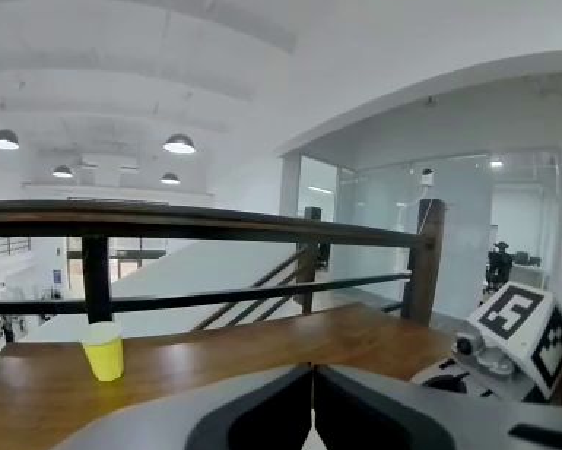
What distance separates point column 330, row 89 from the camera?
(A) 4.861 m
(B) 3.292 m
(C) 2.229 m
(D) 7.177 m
(C) 2.229 m

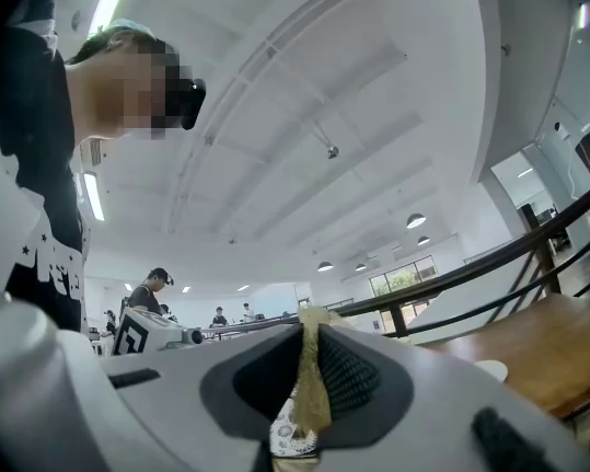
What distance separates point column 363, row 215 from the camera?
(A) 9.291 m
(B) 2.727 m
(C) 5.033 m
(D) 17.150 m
(C) 5.033 m

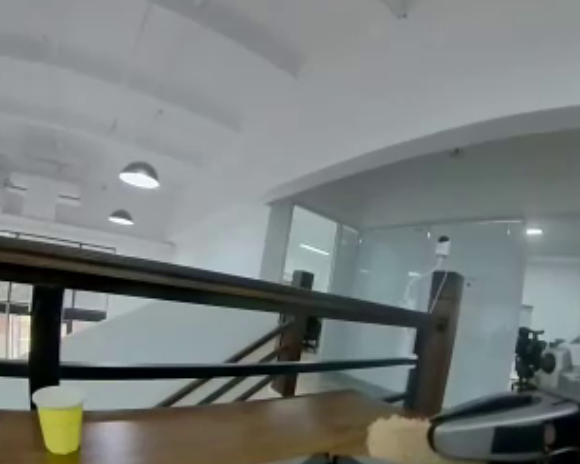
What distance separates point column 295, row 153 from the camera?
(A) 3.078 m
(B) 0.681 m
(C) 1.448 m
(A) 3.078 m

